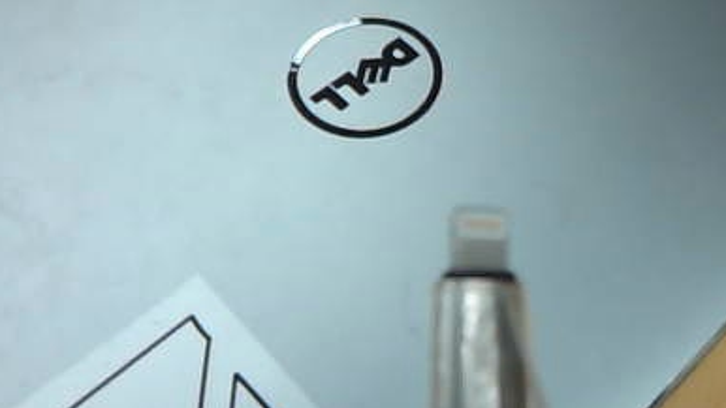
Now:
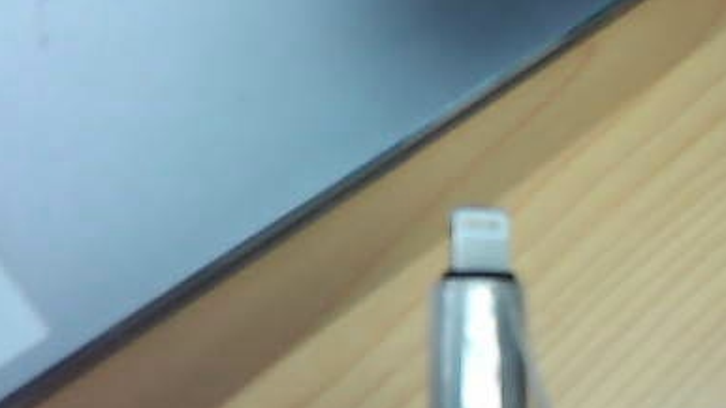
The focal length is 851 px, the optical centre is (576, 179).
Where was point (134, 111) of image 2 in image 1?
hidden
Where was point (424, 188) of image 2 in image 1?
[712, 389]
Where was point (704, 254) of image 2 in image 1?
out of view
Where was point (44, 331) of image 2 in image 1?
out of view
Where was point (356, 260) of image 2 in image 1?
out of view
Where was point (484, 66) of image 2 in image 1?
out of view
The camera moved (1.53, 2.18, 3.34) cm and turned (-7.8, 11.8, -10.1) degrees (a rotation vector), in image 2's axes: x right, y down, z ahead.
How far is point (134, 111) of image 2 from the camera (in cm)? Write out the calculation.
Match in image 1: hidden, so can't triangulate
Depth ≈ 15.2 cm
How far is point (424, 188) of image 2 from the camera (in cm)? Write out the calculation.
Match in image 1: (712, 389)
Lens distortion: small
Corrected for the turn = (712, 389) rotated by (7.8, -11.8, 10.1) degrees = (507, 273)
Disparity in y = 273 − 188 = 85 px
Pixels from centre = 273 − 179 = 94 px
Depth = (focal length × move down − pixels from centre × move ahead) / disparity = (851 × 2.18 − 94 × 3.34) / 85 = (1855.18 − 313.96) / 85 = 1541.22 / 85 = 18.1 cm
